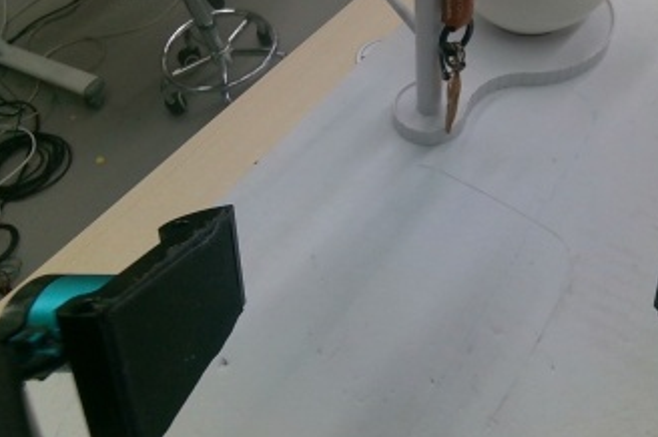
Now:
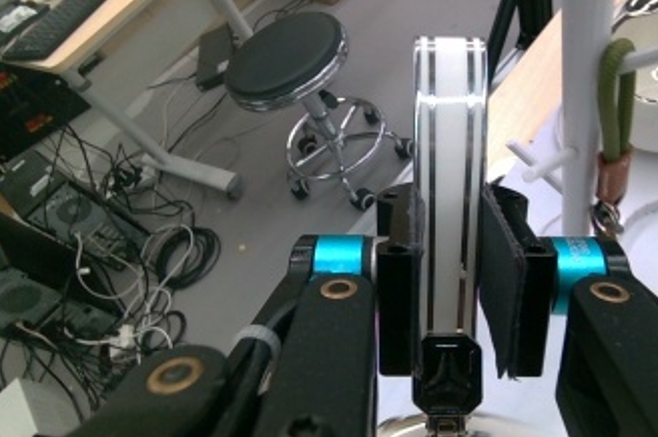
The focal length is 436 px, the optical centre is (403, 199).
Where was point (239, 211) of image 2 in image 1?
[100, 121]
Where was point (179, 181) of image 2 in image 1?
[21, 79]
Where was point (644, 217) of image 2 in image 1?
[496, 91]
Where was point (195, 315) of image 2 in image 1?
[32, 230]
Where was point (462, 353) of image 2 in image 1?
moved
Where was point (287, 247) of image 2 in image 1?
[154, 163]
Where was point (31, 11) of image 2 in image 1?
out of view
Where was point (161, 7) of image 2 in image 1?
out of view
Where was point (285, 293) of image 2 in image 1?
on the gripper
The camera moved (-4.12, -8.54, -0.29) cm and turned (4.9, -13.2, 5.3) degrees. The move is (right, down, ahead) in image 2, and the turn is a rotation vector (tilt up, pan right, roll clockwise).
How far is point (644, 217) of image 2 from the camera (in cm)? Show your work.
Same point in image 1: (496, 91)
Lens distortion: small
Without the rotation = (496, 91) rotated by (-4.9, 13.2, -5.3) degrees = (596, 110)
Parallax in y = 110 - 217 = -107 px
Pixels from centre = 110 - 199 = -89 px
Depth = (focal length * move down - pixels from centre * move ahead) / parallax = (436 * (-8.54) - (-89) * (-0.29)) / (-107) = (-3723.44 - 25.81) / (-107) = -3749.25 / (-107) = 35.0 cm
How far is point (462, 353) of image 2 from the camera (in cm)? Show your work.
Same point in image 1: it moved, so can't triangulate
Depth ≈ 9.3 cm
